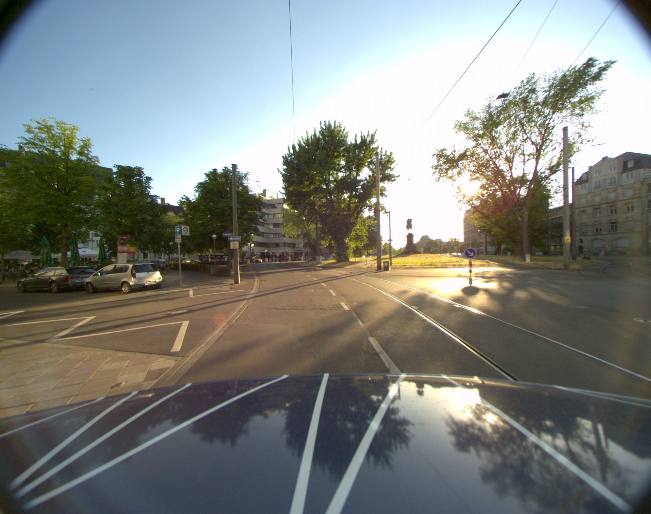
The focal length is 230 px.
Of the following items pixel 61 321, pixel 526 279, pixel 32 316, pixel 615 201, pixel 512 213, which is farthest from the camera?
pixel 615 201

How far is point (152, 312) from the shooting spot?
26.1ft

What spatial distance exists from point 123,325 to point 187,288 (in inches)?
295

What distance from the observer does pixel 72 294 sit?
42.0ft

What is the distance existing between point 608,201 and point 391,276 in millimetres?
81684

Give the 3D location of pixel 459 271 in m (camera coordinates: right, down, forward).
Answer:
(10.32, 0.95, 17.70)

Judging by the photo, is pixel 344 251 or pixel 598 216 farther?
pixel 598 216

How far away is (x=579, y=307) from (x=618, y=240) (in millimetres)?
84001

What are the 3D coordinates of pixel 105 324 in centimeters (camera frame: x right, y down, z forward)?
(-624, 183, 646)

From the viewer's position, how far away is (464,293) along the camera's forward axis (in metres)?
8.79

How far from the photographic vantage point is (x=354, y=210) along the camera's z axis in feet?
110

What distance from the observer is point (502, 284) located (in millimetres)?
10628

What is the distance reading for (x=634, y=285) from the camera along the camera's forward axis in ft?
32.7

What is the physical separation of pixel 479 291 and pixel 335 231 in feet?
86.9

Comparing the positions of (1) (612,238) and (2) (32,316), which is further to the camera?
(1) (612,238)

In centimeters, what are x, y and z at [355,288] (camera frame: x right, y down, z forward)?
(139, 140, 1098)

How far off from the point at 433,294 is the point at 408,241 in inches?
2278

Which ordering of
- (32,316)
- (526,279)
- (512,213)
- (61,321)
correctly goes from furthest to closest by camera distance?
(512,213), (526,279), (32,316), (61,321)

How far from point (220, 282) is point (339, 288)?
370 inches

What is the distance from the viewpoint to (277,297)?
32.5 ft

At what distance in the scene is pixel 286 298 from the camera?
946 cm

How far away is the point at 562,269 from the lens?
59.3ft

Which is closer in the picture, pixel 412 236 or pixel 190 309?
pixel 190 309
